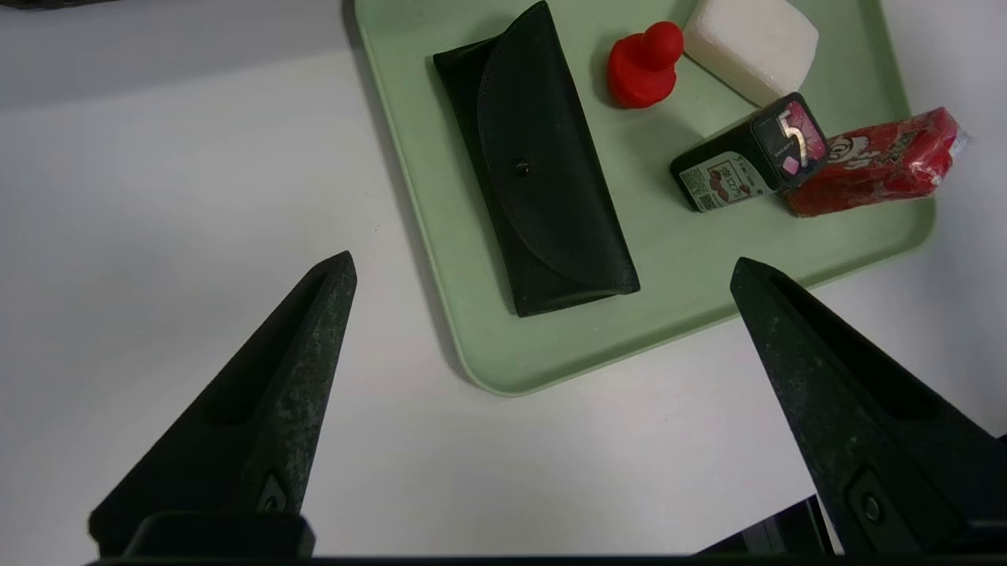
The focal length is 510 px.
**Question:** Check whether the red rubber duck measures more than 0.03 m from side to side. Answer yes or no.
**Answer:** Yes.

